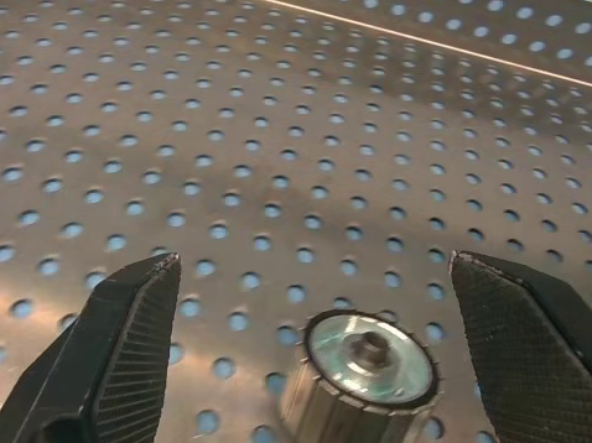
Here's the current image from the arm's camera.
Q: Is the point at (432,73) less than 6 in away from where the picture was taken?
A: No.
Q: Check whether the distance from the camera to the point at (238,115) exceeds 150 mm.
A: Yes.
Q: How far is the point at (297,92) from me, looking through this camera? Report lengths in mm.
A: 243
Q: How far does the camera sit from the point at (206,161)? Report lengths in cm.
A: 20.2
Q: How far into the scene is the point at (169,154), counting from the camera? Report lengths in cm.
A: 19.8
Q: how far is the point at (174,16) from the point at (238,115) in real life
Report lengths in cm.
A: 8.9
